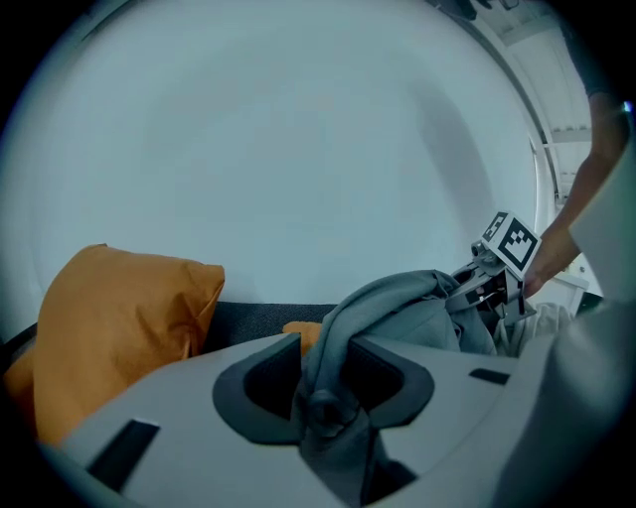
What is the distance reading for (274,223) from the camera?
27.2 centimetres

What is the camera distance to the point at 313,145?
271mm

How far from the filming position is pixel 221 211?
0.846 ft

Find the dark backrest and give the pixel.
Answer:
(259,320)

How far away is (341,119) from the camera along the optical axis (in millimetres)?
277

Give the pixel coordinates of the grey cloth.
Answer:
(397, 304)

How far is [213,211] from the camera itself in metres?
0.256

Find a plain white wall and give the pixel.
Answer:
[297, 149]

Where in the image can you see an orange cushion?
(108,337)

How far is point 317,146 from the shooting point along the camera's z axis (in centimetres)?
27.2

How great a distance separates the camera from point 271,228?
0.890 ft
